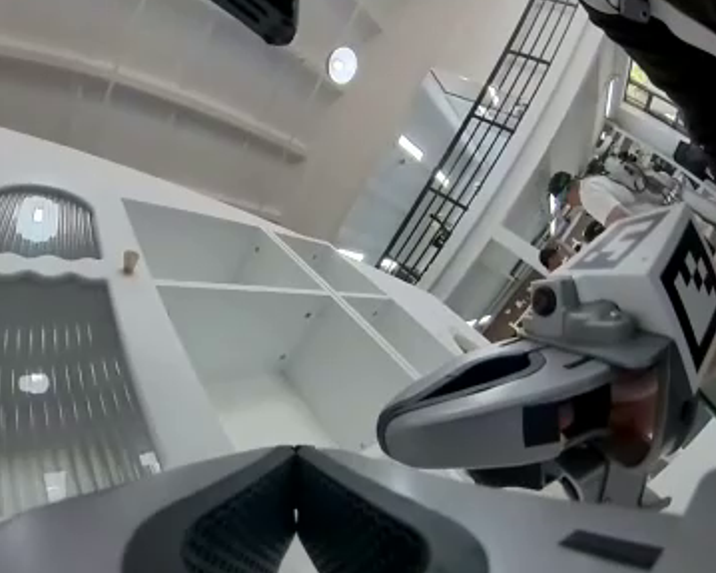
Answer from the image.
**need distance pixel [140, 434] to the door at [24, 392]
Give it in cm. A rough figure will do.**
My estimate is 10 cm.

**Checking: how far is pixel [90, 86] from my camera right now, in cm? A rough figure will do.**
Maybe 244 cm.

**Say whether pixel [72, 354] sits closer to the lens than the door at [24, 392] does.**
No

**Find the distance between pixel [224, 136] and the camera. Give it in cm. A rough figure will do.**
About 415 cm from the camera.

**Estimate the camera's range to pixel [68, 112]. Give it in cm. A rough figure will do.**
Estimated at 240 cm.

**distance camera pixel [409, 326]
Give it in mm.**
About 855 mm.

